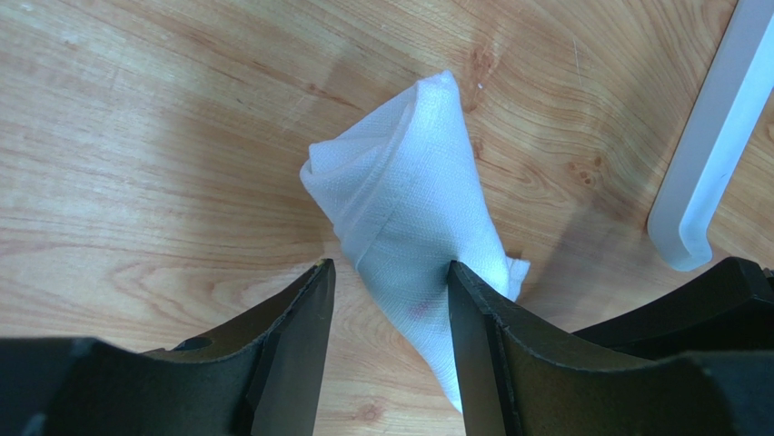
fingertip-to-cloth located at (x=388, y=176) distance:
44 mm
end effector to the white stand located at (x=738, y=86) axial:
106 mm
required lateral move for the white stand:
Right
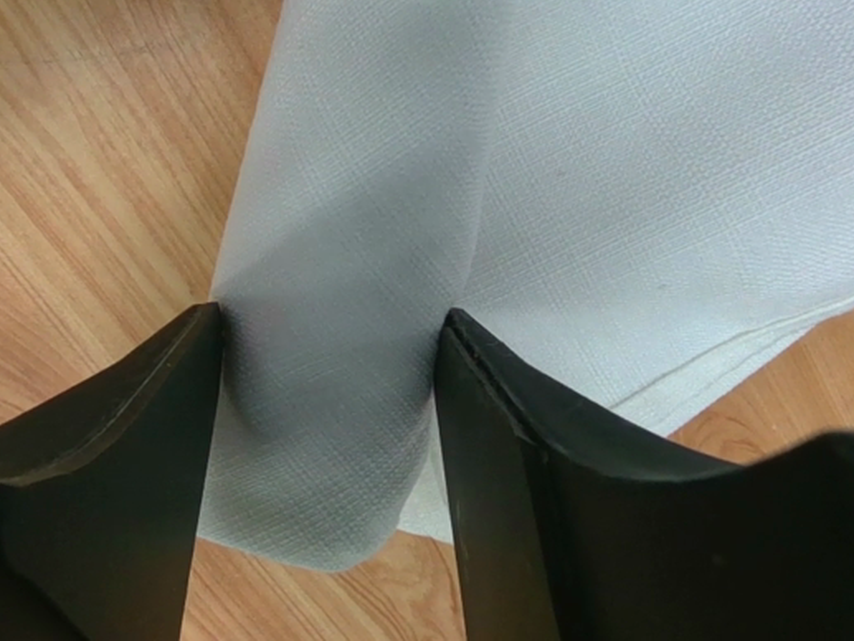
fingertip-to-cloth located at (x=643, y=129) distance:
83 mm
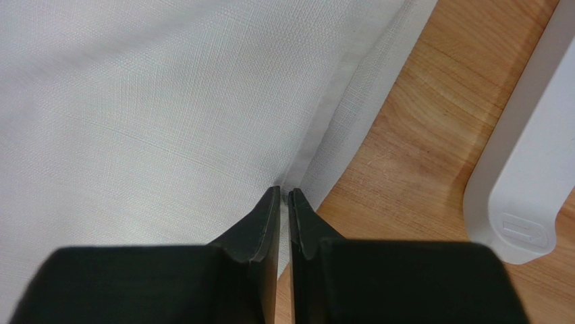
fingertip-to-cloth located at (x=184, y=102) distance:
67 mm
